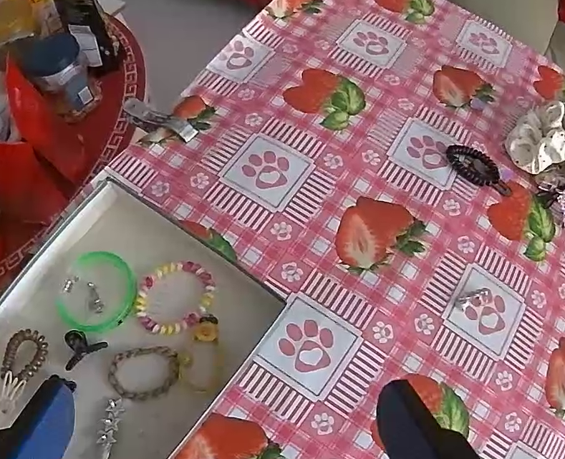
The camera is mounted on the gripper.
Tell me which of point (56, 23) and point (344, 172) sits nearer to the lens.
[a] point (56, 23) [b] point (344, 172)
Answer:
b
Out of point (13, 258) and point (224, 122), which one is the farther away?
[a] point (13, 258) [b] point (224, 122)
Answer:
a
From where this photo was taken, how far away is point (310, 392)?
[a] 53 centimeters [b] 35 centimeters
Answer:
b
If I'm looking through this camera, how far away is point (507, 135)?
[a] 48 centimeters [b] 34 centimeters
Answer:
a
How far is point (438, 38) from where the picture was taken?
[a] 55 centimeters [b] 16 centimeters [c] 102 centimeters [d] 29 centimeters
Answer:
a
Not the pixel distance, the real one: how far is point (310, 392) from point (224, 122)?
[a] 53 centimeters [b] 29 centimeters
Answer:
b
How far is it from point (438, 38) over to point (56, 23)?
[a] 30 centimeters [b] 14 centimeters [c] 143 centimeters [d] 66 centimeters
Answer:
d
